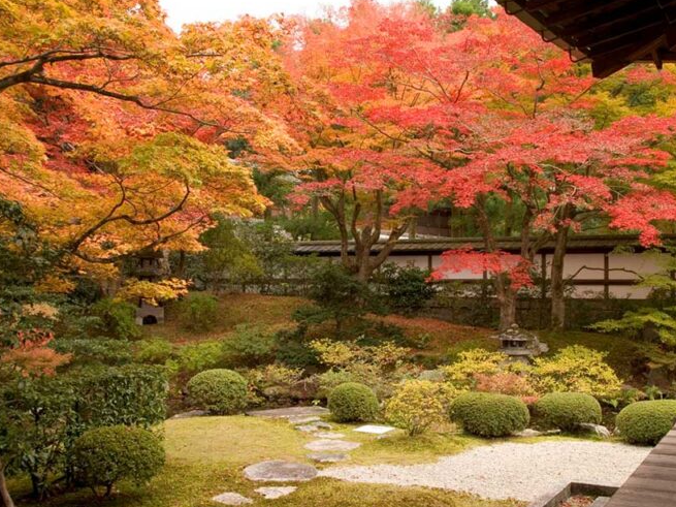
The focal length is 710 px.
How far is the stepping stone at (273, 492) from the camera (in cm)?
623.4
